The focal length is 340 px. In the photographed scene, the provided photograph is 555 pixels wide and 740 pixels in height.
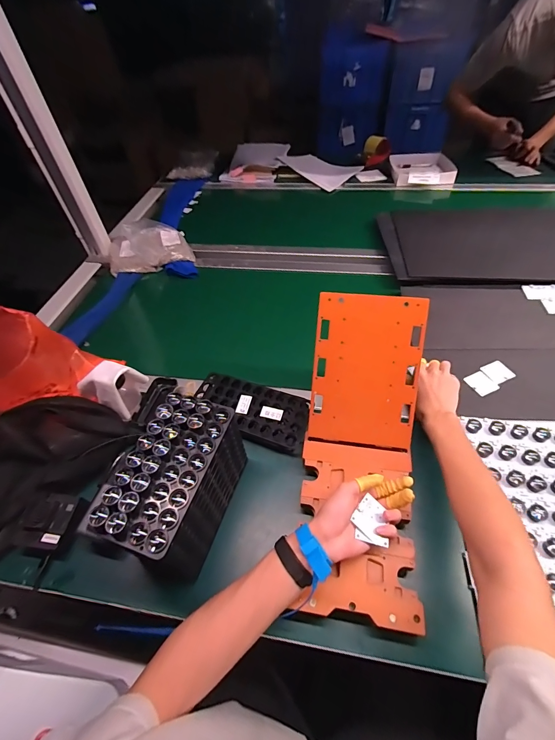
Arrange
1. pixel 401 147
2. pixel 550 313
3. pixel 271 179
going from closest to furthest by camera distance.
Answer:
1. pixel 550 313
2. pixel 271 179
3. pixel 401 147

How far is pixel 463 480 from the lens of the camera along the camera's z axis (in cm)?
42.8

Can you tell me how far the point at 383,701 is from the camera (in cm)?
56.5

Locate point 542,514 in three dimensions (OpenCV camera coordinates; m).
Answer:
(0.375, 0.205, 0.478)

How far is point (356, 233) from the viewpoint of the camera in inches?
47.57

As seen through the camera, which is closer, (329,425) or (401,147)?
(329,425)

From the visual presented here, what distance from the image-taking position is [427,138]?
6.516 ft

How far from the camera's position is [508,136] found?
1.15 m

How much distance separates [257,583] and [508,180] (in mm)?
1454

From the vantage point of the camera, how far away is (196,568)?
1.574ft

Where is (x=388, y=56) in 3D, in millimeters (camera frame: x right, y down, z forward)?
(586, -1656, 1780)

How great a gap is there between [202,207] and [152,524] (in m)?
1.11

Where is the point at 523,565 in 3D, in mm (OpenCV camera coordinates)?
(239, 191, 328)

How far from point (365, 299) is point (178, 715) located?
1.783ft

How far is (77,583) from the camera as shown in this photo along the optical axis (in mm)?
471

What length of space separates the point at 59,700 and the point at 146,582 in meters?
0.18

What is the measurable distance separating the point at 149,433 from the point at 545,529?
564 mm

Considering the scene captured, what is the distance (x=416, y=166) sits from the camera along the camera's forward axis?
4.111ft

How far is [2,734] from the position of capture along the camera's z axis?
0.41 meters

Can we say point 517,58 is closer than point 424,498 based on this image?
No

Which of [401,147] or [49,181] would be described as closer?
[49,181]

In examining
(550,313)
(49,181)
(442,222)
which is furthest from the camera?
(442,222)

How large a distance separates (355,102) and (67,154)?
1779 millimetres
